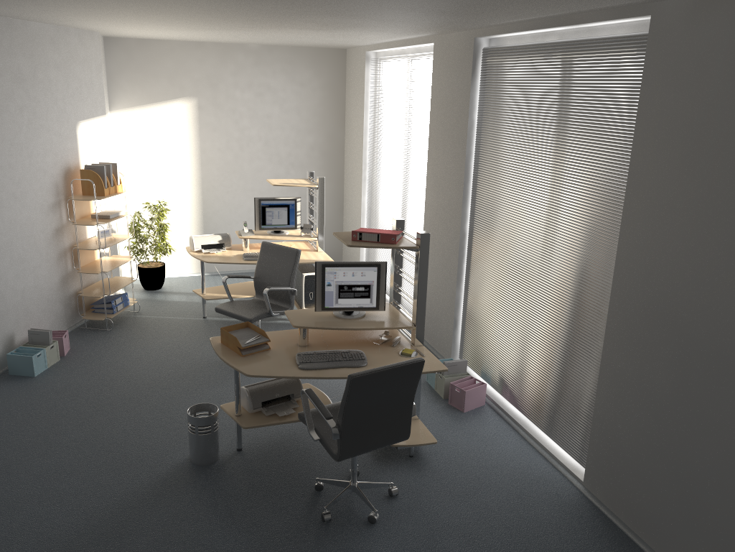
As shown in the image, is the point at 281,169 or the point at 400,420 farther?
the point at 281,169

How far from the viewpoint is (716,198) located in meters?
3.08

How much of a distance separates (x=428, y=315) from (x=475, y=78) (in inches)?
93.0

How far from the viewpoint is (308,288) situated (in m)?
6.95

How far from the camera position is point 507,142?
4.97 meters

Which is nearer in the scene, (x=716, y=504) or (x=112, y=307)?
(x=716, y=504)

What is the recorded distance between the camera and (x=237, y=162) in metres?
8.41

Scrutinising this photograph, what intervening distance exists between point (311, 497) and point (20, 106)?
4.30m

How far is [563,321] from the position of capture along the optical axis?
4.42 m

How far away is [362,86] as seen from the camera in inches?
313

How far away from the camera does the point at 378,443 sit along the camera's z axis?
146 inches

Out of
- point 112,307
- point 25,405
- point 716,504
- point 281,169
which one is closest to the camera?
point 716,504

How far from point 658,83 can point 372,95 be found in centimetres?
494

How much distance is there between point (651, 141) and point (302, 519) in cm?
296

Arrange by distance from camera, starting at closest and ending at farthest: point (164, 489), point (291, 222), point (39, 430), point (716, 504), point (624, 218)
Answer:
point (716, 504) → point (624, 218) → point (164, 489) → point (39, 430) → point (291, 222)

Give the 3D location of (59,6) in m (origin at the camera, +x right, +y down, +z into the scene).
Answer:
(-2.16, -1.89, 4.47)

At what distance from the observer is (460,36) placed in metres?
5.44

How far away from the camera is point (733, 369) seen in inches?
120

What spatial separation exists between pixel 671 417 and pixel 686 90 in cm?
172

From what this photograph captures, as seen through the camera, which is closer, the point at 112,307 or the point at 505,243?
the point at 505,243

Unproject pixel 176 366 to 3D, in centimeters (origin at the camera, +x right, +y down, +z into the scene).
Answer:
(-176, 83, 585)

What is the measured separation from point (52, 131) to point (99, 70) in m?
1.10

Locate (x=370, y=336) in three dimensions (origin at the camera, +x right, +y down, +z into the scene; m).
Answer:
(0.02, 0.45, 4.75)
